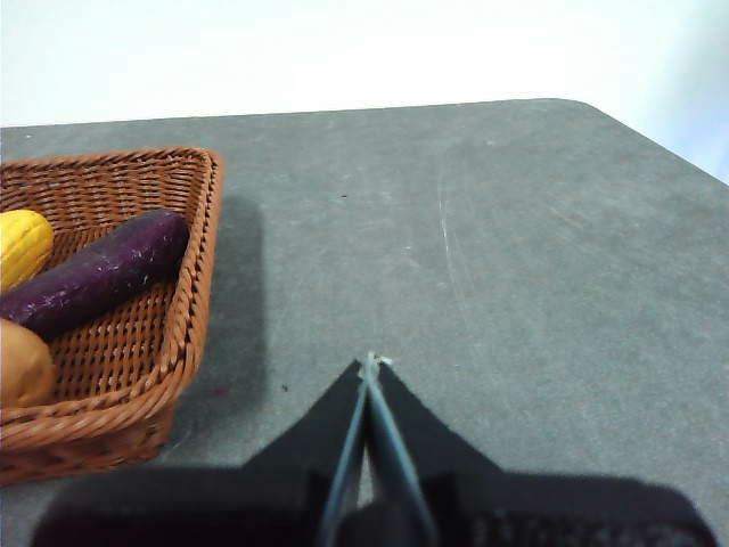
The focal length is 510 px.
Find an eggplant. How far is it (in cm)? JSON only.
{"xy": [120, 264], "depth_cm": 31.0}
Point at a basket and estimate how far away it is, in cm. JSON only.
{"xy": [130, 361], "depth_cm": 28.6}
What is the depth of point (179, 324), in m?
0.23
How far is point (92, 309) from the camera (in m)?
0.30
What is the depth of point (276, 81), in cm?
67.8
